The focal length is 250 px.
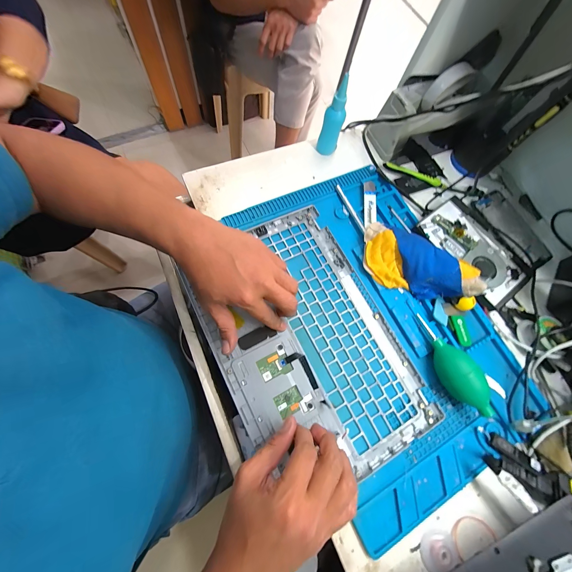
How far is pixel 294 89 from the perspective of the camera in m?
0.78

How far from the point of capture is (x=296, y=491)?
21.2 centimetres

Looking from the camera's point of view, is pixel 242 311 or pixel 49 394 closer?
pixel 49 394

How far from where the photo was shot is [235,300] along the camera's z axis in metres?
0.27

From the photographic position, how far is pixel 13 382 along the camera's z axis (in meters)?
0.19

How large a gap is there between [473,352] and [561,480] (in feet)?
0.53

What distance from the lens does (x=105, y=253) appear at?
0.97m

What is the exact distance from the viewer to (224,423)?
1.080 ft

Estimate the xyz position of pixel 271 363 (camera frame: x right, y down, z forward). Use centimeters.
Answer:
(-2.0, 10.4, 33.5)

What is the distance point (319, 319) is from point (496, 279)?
0.964 feet

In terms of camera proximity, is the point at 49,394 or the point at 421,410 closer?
the point at 49,394

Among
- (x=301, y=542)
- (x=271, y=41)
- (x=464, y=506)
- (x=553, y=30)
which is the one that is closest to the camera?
(x=301, y=542)

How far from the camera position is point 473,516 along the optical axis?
1.018 ft

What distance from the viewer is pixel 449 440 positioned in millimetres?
329

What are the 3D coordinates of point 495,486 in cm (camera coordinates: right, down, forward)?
(27.3, 26.0, 32.4)

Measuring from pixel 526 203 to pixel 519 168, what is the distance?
6.7 centimetres

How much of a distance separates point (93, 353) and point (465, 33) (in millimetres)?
679

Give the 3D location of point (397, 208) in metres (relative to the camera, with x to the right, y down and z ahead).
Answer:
(0.196, -0.137, 0.438)

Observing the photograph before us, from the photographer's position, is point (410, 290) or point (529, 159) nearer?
point (410, 290)

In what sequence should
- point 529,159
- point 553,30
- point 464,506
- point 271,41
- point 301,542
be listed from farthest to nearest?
point 271,41, point 529,159, point 553,30, point 464,506, point 301,542

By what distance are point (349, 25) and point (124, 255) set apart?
60.66 inches

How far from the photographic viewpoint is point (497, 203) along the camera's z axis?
462 millimetres

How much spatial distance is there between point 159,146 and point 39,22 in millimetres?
930
